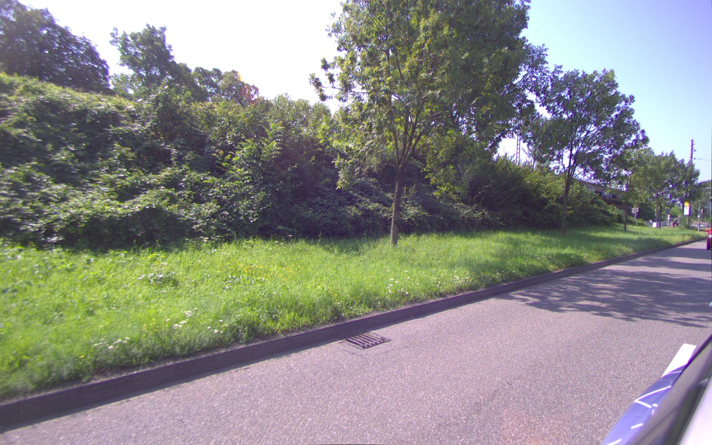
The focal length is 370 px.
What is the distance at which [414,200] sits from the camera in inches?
685

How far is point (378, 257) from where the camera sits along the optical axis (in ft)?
32.2

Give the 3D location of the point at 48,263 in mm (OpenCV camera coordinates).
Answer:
(-5130, 741, 6246)

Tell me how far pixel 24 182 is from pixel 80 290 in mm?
5507

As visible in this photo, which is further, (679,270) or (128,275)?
(679,270)

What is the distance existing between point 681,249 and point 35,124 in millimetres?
27627

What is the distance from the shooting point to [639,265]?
39.0ft

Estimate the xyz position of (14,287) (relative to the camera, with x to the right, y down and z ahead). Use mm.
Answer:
(-4429, 872, 4842)

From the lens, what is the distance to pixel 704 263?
12.5 meters

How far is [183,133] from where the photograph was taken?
568 inches

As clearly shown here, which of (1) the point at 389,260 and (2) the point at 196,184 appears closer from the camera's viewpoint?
(1) the point at 389,260

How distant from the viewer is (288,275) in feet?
23.2

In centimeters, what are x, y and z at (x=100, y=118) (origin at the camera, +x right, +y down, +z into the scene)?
(-873, -335, 1281)

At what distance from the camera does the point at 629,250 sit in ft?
49.3

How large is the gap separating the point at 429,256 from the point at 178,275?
6.85 meters

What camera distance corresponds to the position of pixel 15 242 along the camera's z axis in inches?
283

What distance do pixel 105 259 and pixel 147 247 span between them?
1.86m

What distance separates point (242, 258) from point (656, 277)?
1021 centimetres

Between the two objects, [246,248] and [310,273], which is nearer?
[310,273]

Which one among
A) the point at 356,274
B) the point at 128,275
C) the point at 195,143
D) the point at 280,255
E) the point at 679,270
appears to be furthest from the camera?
the point at 195,143

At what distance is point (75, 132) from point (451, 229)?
1538 centimetres

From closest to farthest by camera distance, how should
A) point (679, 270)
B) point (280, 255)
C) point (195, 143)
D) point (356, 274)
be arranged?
point (356, 274) → point (280, 255) → point (679, 270) → point (195, 143)

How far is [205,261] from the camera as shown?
7.60 metres
